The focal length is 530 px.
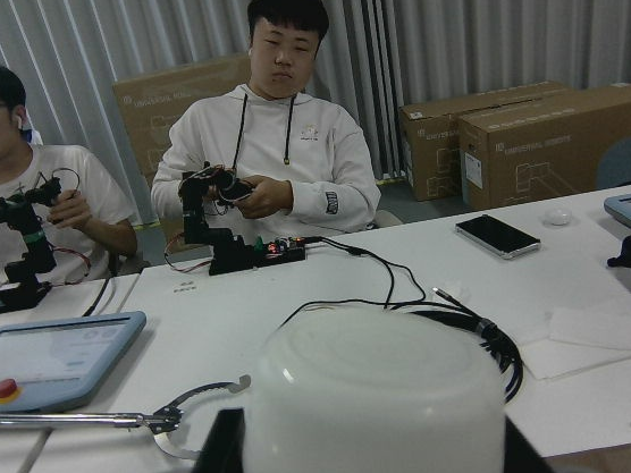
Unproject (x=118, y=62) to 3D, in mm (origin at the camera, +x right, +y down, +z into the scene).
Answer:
(-1133, -1000, 3055)

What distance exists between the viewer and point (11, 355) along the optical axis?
34.05 inches

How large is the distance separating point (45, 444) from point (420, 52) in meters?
2.946

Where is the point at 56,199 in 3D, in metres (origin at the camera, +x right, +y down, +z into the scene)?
(-0.590, -0.085, 1.206)

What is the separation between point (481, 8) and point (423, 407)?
3.364 m

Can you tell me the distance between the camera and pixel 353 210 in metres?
1.376

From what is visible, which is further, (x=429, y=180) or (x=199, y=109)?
(x=429, y=180)

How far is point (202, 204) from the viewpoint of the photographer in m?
1.149

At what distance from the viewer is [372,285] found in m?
0.923

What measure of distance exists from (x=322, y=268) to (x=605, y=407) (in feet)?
1.767

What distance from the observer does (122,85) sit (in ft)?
8.662

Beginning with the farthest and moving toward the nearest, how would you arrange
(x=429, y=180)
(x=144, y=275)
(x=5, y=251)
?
1. (x=429, y=180)
2. (x=5, y=251)
3. (x=144, y=275)

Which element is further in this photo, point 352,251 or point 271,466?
point 352,251

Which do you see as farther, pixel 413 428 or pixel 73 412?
pixel 73 412

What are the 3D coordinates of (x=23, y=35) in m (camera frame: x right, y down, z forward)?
(-1.642, -1.129, 2.977)

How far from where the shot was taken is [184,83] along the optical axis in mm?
2685

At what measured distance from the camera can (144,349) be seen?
0.866 meters

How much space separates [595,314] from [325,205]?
714 mm

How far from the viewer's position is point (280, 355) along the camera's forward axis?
0.393 ft

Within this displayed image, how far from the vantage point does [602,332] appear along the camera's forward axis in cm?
70.8

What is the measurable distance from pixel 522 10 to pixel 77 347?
309.8cm

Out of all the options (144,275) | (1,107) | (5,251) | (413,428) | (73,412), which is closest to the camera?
(413,428)

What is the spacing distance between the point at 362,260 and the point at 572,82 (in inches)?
112.03
